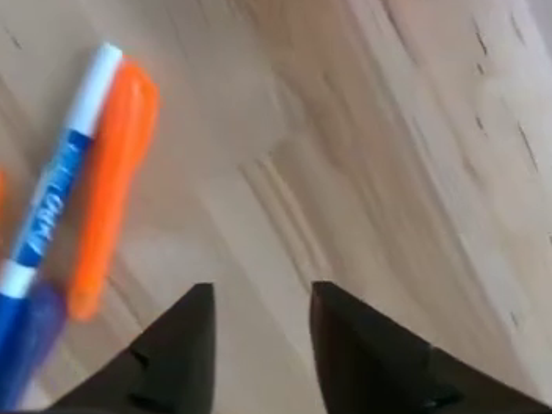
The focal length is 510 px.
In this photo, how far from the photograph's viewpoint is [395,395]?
0.07 m

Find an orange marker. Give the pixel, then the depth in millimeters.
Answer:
[108,192], 164 millimeters

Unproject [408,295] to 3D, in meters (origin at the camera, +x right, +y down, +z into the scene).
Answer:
(0.050, 0.034, 0.203)

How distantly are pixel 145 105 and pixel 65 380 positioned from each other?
10.5cm

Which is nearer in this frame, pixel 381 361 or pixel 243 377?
pixel 381 361

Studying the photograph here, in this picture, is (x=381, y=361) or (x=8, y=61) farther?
(x=8, y=61)

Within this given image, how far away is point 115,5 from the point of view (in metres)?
0.16

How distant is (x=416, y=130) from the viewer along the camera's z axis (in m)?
0.19

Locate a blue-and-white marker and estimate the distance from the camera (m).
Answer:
(57, 199), 0.162 m

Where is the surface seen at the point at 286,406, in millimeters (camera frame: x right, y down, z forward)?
(4, 79, 202)

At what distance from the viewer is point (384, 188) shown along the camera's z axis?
19.3cm

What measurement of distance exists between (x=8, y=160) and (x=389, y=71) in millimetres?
135

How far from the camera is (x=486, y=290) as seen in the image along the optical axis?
210 mm

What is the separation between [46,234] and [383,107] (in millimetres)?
125

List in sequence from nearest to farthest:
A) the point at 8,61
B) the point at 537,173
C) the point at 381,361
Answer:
the point at 381,361 < the point at 8,61 < the point at 537,173

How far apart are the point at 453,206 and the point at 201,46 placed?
11.0 centimetres

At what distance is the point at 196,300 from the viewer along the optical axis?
94 mm

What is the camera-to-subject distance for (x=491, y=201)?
0.20 metres

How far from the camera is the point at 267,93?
0.581 feet
